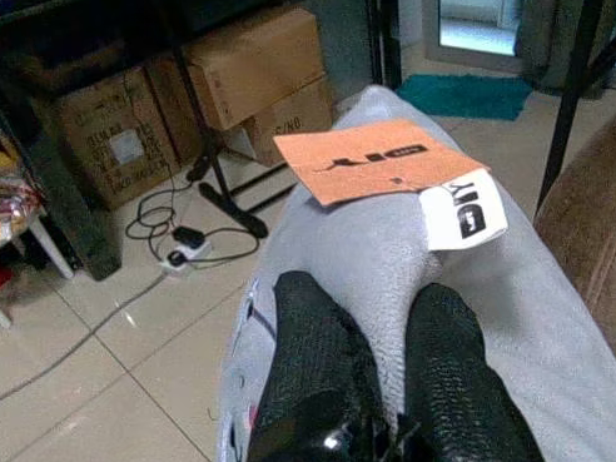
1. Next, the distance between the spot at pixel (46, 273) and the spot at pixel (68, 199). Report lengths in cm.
30.9 centimetres
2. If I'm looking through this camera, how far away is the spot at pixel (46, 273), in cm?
147.8 centimetres
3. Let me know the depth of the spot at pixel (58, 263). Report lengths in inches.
55.1 inches
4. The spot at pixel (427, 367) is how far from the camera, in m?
0.064 metres
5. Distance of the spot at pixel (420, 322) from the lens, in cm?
7.1 centimetres
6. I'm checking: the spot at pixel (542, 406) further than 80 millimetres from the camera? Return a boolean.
True
